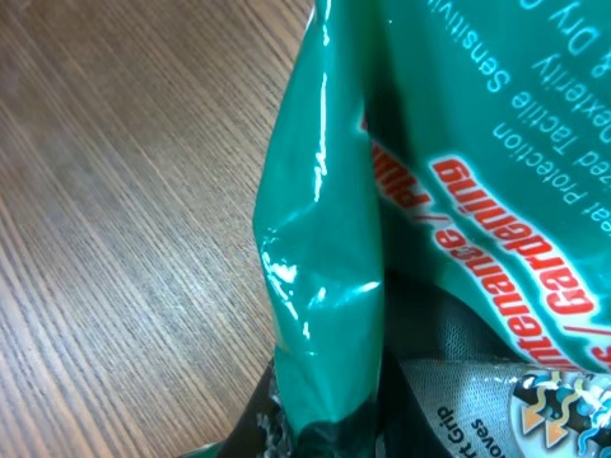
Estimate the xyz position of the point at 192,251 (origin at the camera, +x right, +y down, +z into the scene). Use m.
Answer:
(-0.038, 0.008, 0.147)

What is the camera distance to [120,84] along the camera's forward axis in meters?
0.162

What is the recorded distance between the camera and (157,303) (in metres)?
0.152

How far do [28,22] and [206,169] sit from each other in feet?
0.354

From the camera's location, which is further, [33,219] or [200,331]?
[33,219]

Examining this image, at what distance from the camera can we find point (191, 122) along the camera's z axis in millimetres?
149

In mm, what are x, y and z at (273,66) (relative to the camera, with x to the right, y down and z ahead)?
(-10, -54, 138)

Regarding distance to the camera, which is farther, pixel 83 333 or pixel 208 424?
pixel 83 333

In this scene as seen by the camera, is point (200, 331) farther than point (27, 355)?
No

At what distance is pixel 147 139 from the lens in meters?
0.156

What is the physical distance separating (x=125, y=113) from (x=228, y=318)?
8.6 centimetres

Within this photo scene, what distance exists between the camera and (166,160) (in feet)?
0.501

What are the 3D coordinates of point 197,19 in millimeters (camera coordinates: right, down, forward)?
(-38, -74, 150)

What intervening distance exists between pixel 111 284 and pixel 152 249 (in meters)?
0.022

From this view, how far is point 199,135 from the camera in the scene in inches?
5.83

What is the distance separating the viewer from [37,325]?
17.2 cm

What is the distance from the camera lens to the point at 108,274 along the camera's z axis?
0.160m

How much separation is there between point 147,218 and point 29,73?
0.278 feet

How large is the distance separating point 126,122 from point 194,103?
0.097ft

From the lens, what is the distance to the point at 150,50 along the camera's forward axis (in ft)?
0.515

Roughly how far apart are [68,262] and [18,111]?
68 millimetres
